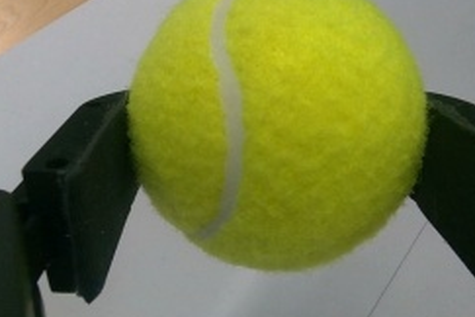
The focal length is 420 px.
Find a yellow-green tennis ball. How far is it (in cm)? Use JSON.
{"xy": [276, 98], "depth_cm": 8.0}
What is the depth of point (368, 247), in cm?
23.4
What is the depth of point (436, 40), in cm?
33.1
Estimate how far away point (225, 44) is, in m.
0.083
